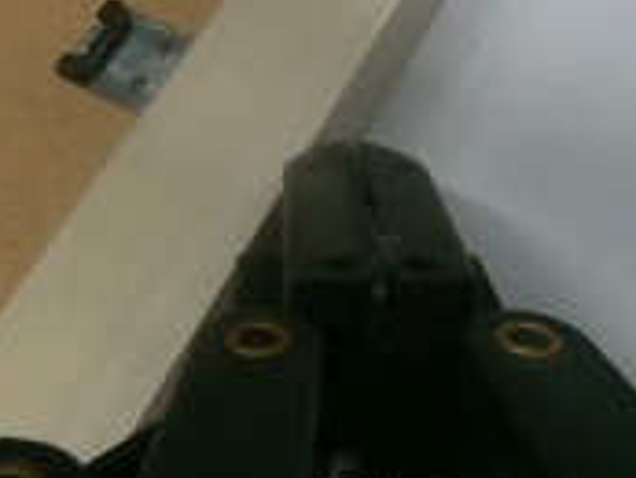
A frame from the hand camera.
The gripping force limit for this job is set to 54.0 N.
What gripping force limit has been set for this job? 54.0 N
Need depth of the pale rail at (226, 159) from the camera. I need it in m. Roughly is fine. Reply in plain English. Approximately 0.10 m.
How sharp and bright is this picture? It is rather blurry and dimly lit, with little fine detail.
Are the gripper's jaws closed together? Yes, they are.
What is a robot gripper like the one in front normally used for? Grasping and holding objects.
